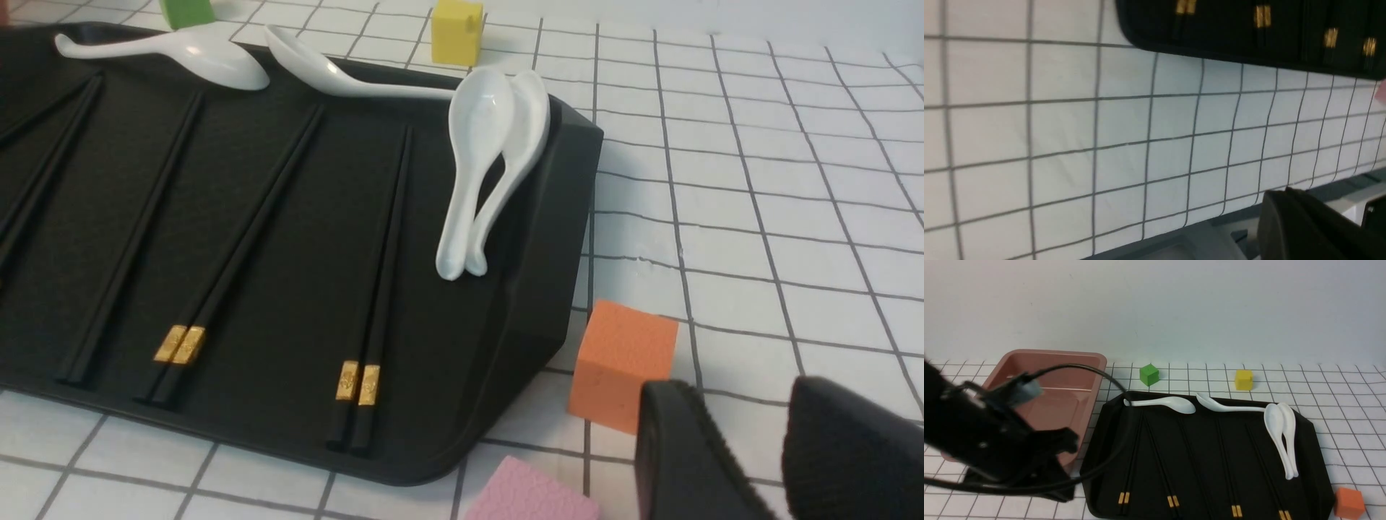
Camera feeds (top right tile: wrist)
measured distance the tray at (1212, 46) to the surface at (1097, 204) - 0.168 m
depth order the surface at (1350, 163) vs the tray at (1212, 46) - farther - the surface at (1350, 163)
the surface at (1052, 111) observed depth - 0.237 m
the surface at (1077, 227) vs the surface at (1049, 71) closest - the surface at (1049, 71)
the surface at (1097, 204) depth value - 0.277 m
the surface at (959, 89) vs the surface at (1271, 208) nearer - the surface at (1271, 208)
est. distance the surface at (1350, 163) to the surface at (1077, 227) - 0.380 m
